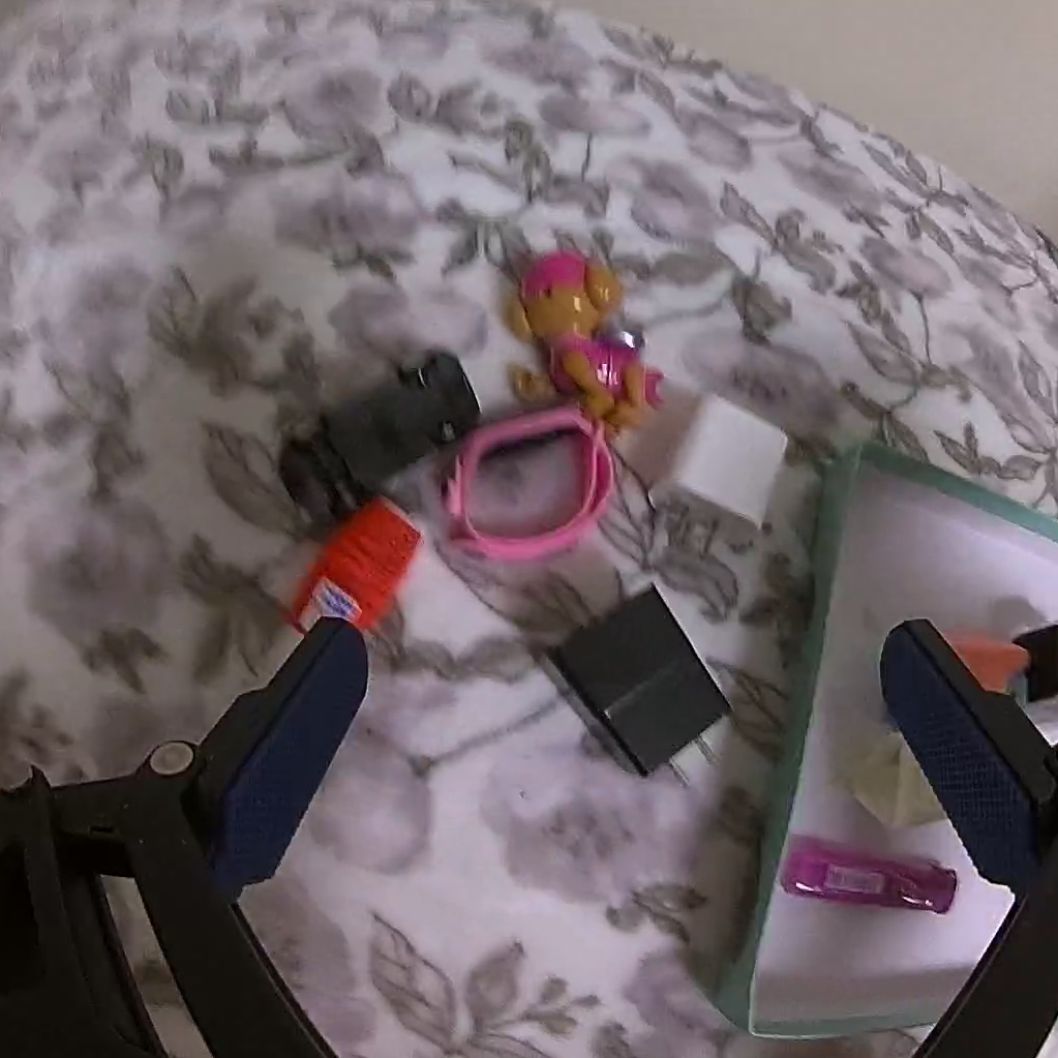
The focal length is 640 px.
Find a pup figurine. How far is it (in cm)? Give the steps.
Location: (568, 297)
Opposite edges: (509, 311), (640, 359)
Size in the image = √((640 − 509)² + (359 − 311)²) = 140 px
True size ≈ 5.8 cm
Distance from the camera = focal length × true size / size in the image = 640 × 5.8 / 140 = 26.5 cm
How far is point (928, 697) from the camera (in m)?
0.09
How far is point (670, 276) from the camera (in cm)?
30.0
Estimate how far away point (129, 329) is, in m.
0.22
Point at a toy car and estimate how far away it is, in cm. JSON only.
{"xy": [372, 437], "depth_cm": 20.7}
